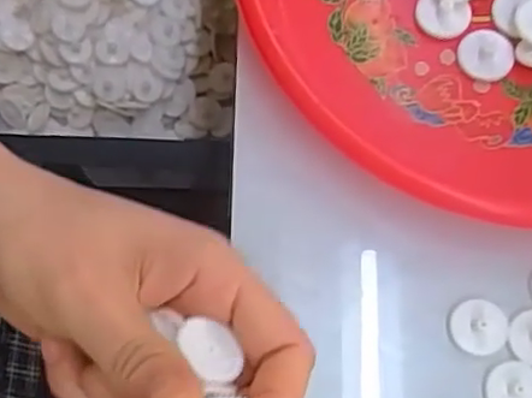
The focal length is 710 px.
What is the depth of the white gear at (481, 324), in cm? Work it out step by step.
Opposite edges: (447, 327), (508, 327)
True size ≈ 2.2 cm
Size in the image = 508 − 447 = 61 px
Depth = focal length × true size ÷ size in the image = 710 × 2.2 ÷ 61 = 25.6 cm
